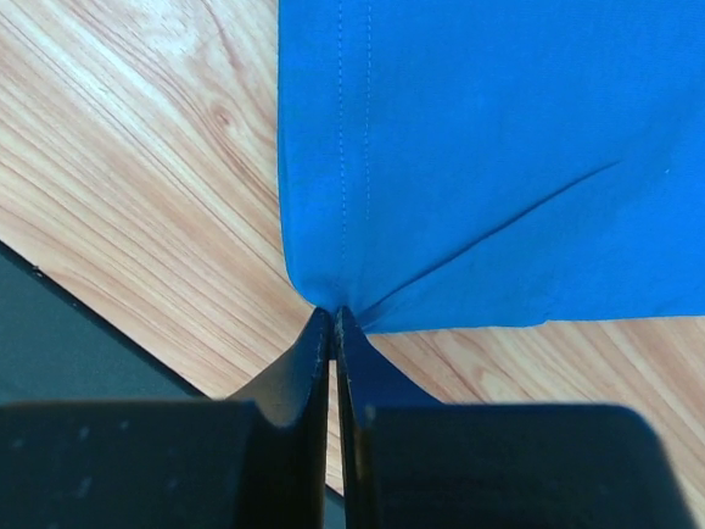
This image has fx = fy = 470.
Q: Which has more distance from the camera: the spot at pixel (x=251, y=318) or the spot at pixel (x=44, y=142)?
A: the spot at pixel (x=251, y=318)
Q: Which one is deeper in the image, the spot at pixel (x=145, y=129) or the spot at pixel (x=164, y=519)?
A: the spot at pixel (x=145, y=129)
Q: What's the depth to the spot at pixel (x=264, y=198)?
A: approximately 135 millimetres
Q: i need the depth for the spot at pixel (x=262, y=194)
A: approximately 134 millimetres
